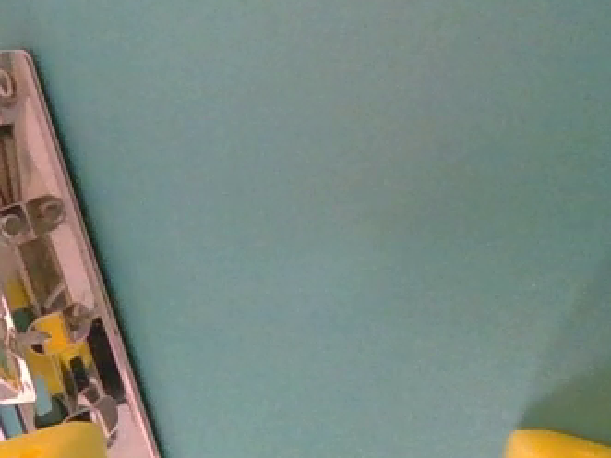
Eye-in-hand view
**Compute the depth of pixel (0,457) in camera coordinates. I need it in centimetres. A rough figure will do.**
8cm

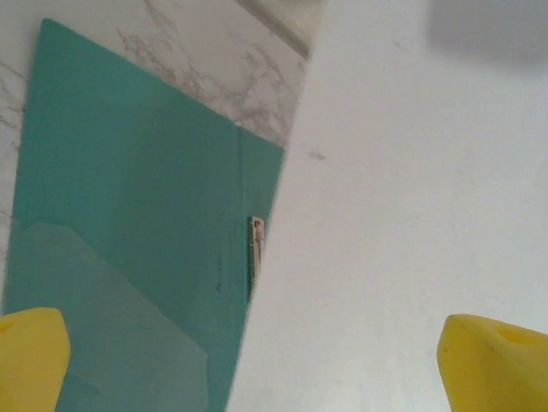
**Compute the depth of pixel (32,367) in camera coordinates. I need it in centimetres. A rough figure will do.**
8cm

